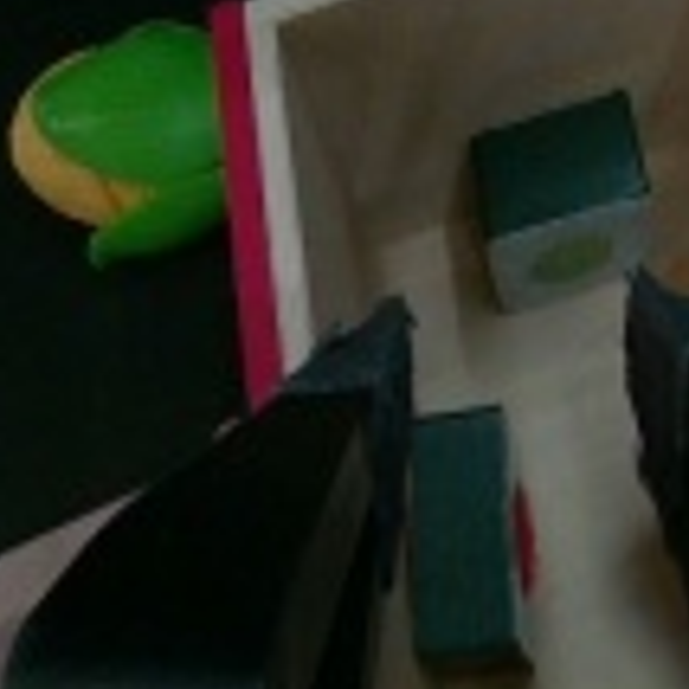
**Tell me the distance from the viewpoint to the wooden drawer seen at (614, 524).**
8.8 in.

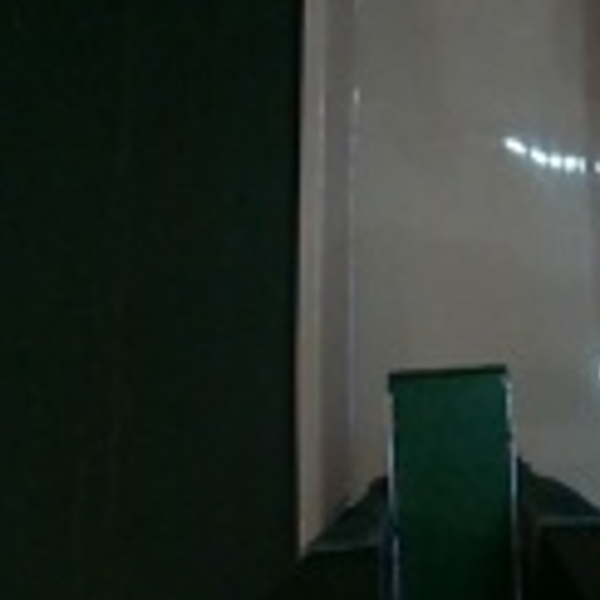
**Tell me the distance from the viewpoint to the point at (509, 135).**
8.5 in.

